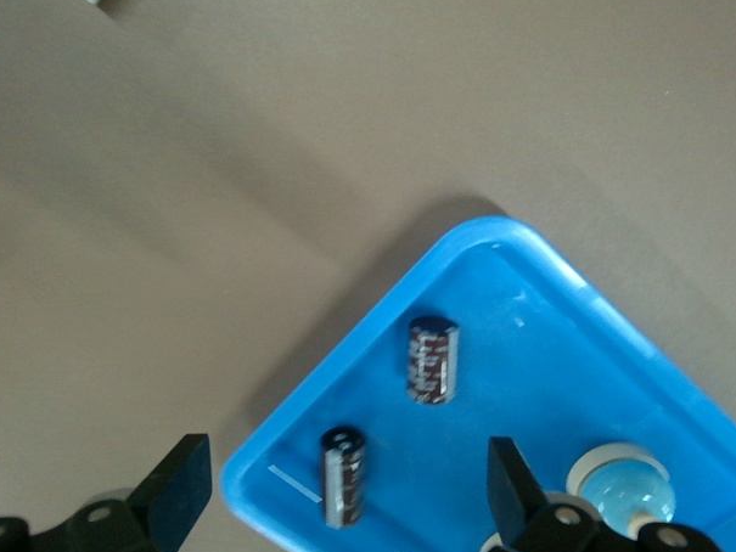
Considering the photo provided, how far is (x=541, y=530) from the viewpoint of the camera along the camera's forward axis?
9.8 centimetres

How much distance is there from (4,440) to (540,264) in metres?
0.383

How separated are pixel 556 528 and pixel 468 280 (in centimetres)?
19.4

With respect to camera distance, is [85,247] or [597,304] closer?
[597,304]

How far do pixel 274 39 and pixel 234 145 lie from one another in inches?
2.35

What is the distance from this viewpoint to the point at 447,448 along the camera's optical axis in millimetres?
322

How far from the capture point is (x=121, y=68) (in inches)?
10.10

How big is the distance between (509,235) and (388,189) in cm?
7.3

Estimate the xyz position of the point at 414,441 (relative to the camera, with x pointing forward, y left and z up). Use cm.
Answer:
(32.2, -3.2, -11.4)

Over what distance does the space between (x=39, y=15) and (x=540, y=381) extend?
0.353 metres

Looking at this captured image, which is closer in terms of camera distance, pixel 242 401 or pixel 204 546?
pixel 242 401

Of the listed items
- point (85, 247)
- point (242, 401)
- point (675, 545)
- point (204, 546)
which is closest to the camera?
point (675, 545)

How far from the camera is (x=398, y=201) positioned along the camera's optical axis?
0.898 feet

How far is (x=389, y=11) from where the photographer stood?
0.799ft

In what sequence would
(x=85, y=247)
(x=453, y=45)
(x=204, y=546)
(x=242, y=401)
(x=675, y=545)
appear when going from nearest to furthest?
(x=675, y=545) → (x=453, y=45) → (x=85, y=247) → (x=242, y=401) → (x=204, y=546)

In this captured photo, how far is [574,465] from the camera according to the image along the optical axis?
12.67 inches

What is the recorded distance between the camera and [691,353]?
29.7 centimetres

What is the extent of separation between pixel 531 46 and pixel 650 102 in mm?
73

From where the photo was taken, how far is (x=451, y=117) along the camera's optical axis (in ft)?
0.848

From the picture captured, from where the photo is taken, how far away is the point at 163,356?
0.312 metres

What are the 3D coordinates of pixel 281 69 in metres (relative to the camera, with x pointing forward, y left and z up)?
(0.254, 0.046, 0.110)

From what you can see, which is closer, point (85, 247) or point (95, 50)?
point (95, 50)

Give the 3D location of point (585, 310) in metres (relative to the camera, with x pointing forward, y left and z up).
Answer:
(0.254, -0.119, -0.019)
